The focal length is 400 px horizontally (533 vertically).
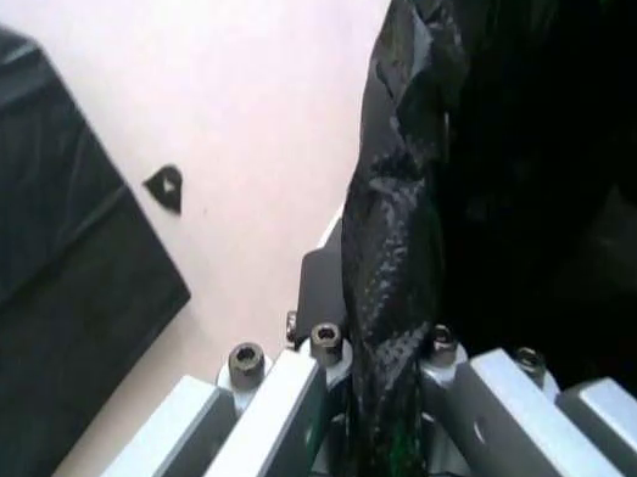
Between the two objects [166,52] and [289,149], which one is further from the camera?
[289,149]

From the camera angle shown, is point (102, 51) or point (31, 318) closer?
point (31, 318)

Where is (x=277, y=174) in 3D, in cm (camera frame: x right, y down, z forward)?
(-6.7, -7.7, 64.3)

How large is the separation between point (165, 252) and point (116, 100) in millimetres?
142

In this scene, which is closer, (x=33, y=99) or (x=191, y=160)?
(x=33, y=99)

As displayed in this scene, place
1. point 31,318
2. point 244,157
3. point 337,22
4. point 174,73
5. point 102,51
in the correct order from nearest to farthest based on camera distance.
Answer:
point 31,318, point 102,51, point 174,73, point 244,157, point 337,22

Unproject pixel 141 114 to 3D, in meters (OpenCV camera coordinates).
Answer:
(-0.211, -0.111, 0.475)

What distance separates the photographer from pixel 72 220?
1.242ft

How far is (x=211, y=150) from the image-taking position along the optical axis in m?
0.55

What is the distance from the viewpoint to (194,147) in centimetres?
52.7

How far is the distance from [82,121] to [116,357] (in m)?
0.18

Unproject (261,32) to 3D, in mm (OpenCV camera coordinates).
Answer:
(-94, -254, 652)

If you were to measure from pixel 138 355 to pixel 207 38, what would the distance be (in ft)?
1.12

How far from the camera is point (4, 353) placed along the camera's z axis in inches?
12.81

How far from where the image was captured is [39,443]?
339mm

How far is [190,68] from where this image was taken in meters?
0.54

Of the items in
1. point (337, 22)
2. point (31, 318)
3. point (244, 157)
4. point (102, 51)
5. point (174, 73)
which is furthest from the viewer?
point (337, 22)

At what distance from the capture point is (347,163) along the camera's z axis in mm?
806

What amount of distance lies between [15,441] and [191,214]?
25.4 centimetres

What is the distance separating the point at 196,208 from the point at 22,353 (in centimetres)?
22.9

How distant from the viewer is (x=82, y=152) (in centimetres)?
39.4

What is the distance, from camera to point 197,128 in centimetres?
53.5

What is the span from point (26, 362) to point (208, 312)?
0.21 m
